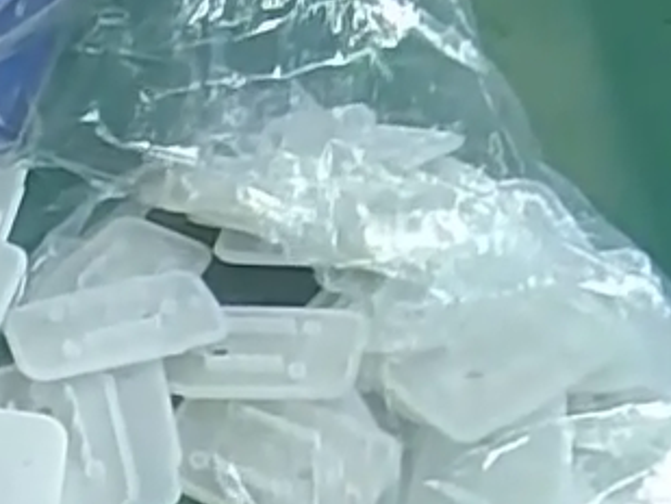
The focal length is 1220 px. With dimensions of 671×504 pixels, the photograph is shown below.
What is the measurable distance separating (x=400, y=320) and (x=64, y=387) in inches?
4.17

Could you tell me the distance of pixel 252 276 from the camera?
423 millimetres

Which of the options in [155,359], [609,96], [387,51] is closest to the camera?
[155,359]

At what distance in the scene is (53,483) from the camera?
34.1 centimetres

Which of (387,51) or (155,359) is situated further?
(387,51)

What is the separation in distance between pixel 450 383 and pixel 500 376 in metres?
0.01

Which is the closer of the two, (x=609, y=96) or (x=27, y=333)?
(x=27, y=333)

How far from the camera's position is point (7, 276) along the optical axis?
38.7cm

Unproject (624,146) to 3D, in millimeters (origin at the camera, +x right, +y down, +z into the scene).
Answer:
(126, -49, 588)

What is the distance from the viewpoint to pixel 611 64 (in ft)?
1.98

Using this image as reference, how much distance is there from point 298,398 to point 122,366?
0.06m

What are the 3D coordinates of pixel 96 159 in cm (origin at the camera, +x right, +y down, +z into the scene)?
(-7.9, -3.0, 40.0)

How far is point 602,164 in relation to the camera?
1.927 ft

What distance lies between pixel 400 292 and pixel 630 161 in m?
0.21

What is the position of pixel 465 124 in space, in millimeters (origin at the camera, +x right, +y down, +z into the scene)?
(44, -45, 448)

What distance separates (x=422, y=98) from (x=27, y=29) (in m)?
0.15

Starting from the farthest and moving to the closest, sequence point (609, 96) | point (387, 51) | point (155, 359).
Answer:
point (609, 96), point (387, 51), point (155, 359)

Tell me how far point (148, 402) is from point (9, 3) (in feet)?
0.52

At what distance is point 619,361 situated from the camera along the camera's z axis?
0.38m

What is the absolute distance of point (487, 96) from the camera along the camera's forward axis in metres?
0.45

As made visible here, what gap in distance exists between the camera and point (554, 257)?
1.345ft

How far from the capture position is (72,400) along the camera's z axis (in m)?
0.37
